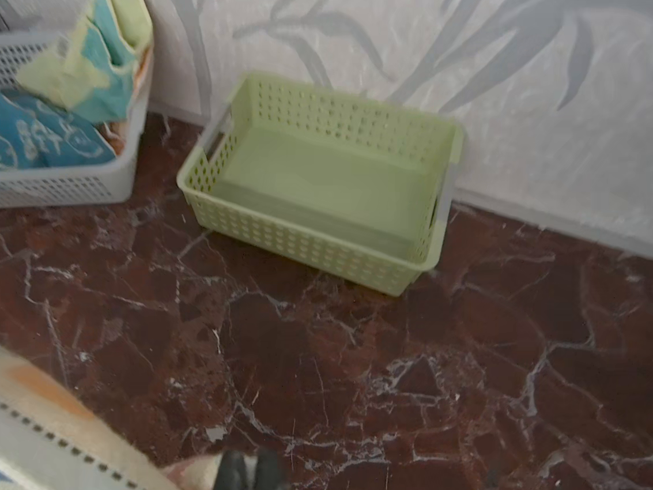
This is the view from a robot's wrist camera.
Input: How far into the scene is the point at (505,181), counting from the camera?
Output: 0.575 meters
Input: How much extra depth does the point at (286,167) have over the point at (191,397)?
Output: 0.158 meters
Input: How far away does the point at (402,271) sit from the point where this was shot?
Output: 0.432 meters
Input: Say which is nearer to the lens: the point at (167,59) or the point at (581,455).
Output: the point at (581,455)
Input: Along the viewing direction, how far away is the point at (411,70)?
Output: 0.488 meters
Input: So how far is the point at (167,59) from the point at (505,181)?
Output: 0.506 meters
